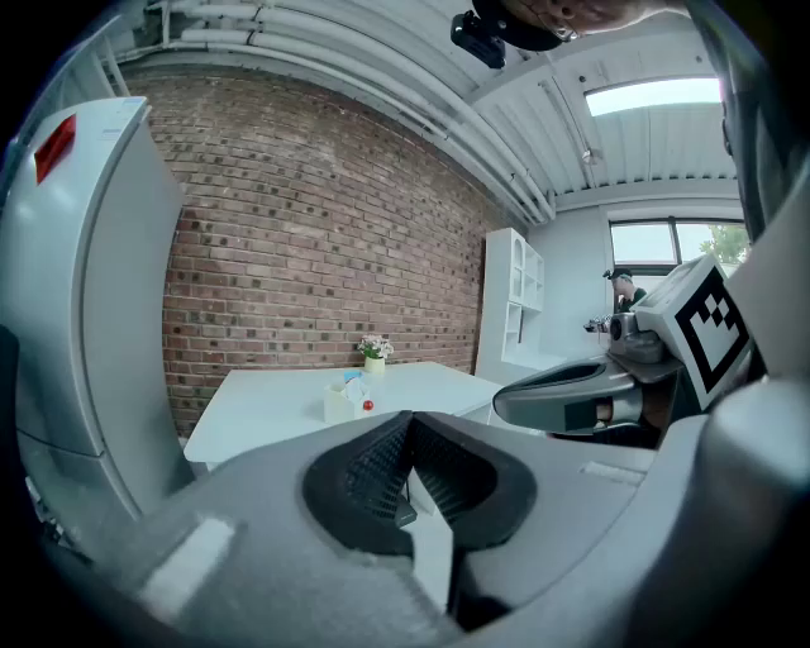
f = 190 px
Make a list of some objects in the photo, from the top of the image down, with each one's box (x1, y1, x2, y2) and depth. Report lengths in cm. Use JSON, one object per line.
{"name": "white shelf cabinet", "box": [476, 229, 559, 383], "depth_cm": 152.7}
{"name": "potted flower plant", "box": [358, 335, 394, 373], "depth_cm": 95.4}
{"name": "white tissue box", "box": [324, 382, 368, 424], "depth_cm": 46.7}

